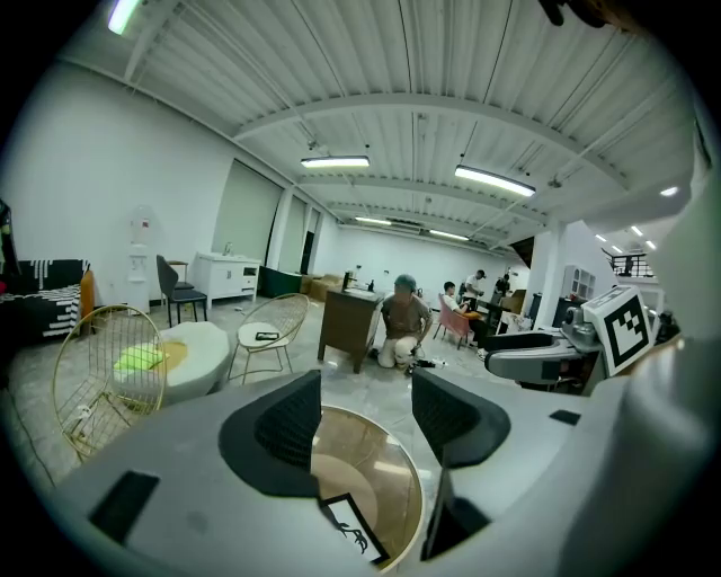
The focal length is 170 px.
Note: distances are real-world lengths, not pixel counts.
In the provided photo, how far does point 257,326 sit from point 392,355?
4.423 ft

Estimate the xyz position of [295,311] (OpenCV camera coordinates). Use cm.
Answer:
(-122.9, 40.0, 289.6)

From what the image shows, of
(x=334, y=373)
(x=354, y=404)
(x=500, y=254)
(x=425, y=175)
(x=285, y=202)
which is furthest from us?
(x=500, y=254)

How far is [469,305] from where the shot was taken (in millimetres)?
2766

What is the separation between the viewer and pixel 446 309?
282.7cm

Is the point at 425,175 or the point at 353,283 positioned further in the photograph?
the point at 425,175

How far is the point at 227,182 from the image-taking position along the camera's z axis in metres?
2.153

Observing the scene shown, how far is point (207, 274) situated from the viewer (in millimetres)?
1917

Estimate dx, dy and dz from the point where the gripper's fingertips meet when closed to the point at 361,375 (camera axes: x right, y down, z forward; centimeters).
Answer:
(-4.4, 78.1, 142.4)

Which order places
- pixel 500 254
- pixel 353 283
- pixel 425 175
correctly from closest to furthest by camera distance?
pixel 353 283 < pixel 425 175 < pixel 500 254

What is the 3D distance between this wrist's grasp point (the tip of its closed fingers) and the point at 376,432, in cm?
65.1

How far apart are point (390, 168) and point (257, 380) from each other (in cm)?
346.8

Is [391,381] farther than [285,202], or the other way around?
[285,202]

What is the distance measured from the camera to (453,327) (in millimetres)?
2712

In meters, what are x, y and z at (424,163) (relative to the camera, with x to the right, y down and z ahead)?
(0.938, -1.986, 2.258)

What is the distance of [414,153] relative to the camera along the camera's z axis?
2.069 metres

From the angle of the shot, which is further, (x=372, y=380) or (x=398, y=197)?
(x=398, y=197)

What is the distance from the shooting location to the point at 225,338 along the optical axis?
1021mm

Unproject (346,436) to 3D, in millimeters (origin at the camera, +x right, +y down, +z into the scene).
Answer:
(-74, 593, 556)

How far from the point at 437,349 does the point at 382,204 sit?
3.840 metres

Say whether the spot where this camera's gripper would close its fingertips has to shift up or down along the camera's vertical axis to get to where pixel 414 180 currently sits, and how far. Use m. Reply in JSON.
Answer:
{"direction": "up", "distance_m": 2.119}

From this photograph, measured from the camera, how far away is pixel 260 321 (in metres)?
2.151

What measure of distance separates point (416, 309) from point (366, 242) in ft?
11.146

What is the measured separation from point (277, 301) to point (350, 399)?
2659mm

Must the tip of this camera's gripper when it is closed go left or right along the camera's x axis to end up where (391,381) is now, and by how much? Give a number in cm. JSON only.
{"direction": "right", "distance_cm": 25.0}

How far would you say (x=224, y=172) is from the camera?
77.97 inches

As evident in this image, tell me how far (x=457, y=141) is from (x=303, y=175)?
320.8 centimetres
